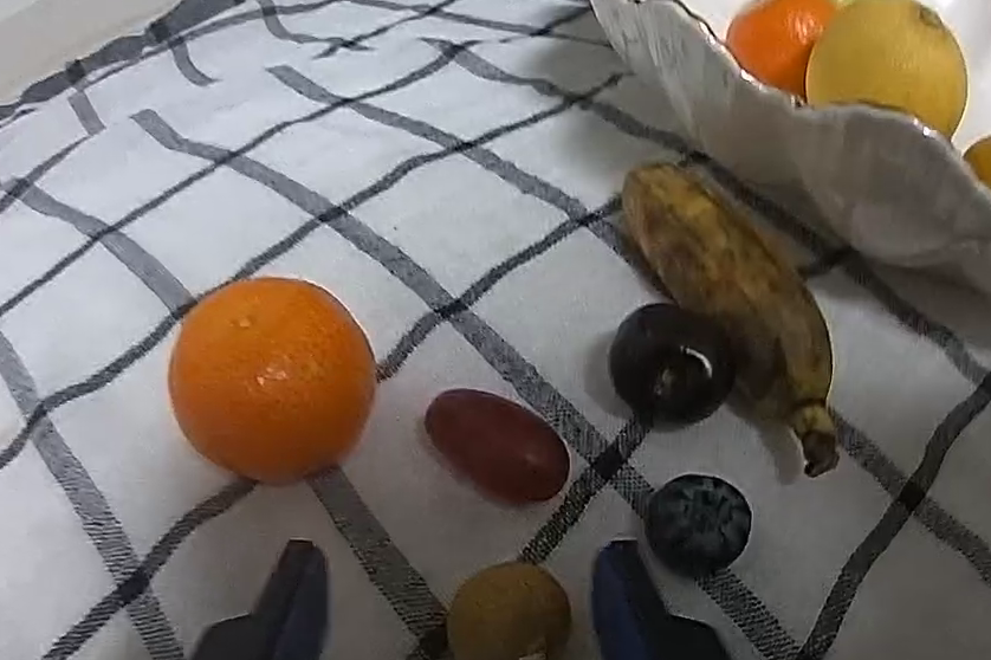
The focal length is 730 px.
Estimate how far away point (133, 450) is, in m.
0.168
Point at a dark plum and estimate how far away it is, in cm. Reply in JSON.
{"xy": [672, 363], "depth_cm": 15.2}
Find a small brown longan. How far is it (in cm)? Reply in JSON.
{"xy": [510, 623], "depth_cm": 11.8}
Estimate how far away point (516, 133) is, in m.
0.247
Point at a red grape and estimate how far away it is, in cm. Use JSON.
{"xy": [494, 446], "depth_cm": 14.7}
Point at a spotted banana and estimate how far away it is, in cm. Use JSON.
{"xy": [729, 280], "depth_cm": 15.8}
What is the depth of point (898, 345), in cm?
17.3
